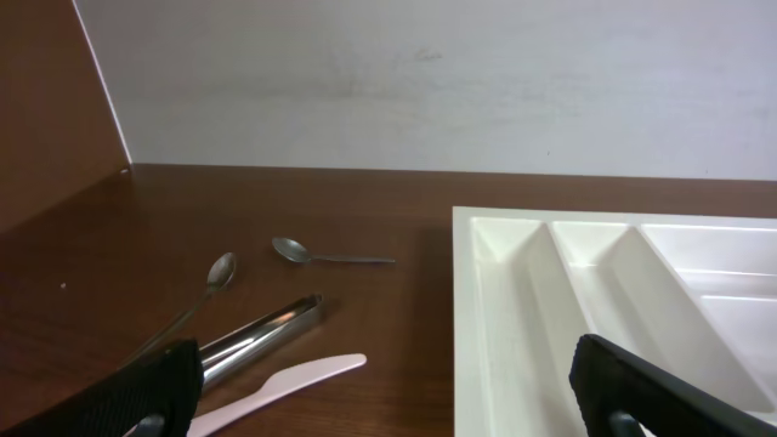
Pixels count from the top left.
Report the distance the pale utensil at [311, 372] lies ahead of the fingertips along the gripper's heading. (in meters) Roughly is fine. 0.14
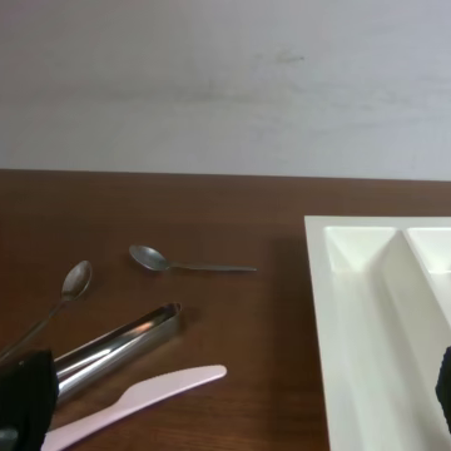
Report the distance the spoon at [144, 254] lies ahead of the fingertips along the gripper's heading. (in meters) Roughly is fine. 0.29
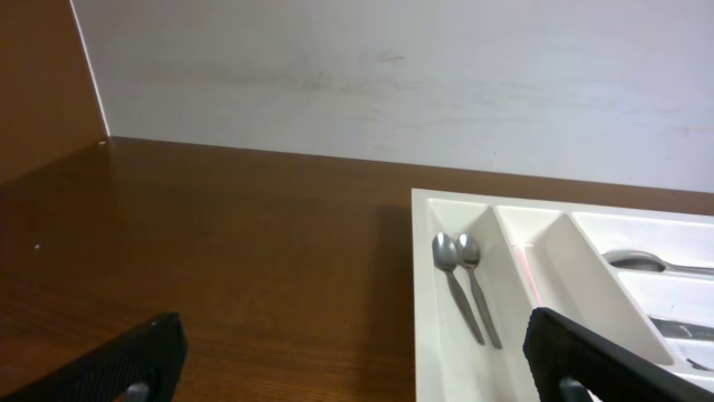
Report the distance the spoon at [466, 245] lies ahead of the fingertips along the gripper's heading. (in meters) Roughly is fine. 0.27
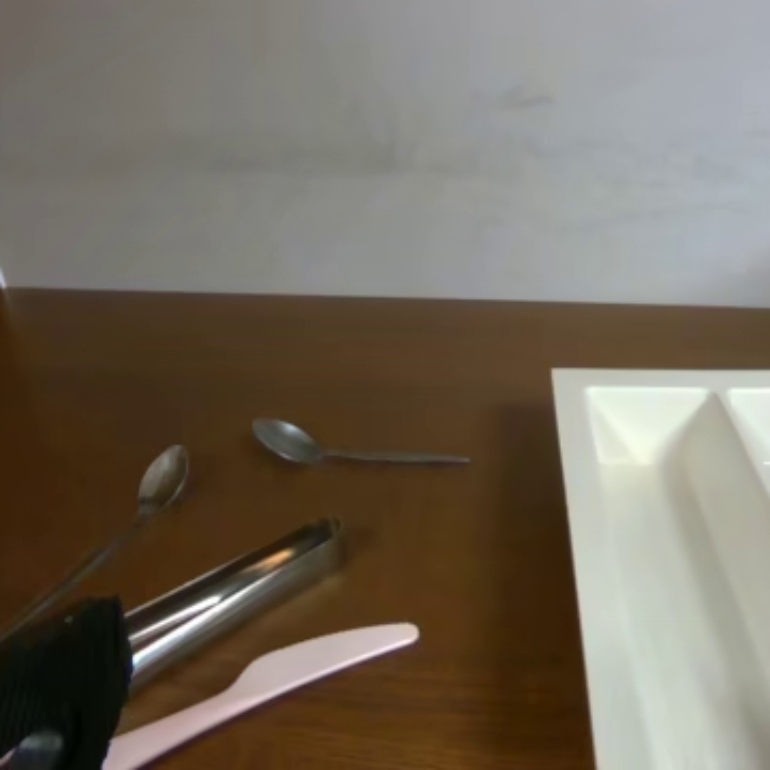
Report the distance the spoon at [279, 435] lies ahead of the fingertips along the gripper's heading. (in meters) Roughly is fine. 0.29
